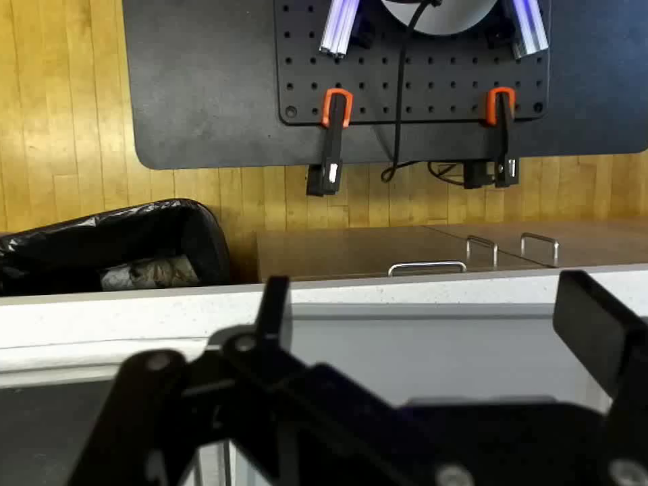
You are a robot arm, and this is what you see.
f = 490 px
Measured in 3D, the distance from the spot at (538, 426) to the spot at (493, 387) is 0.50 metres.
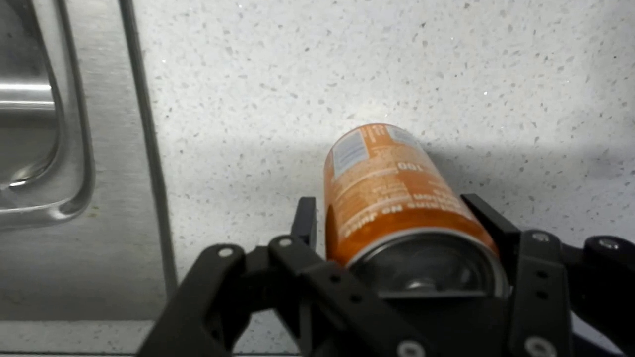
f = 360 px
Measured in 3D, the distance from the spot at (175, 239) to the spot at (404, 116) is 0.15 metres.
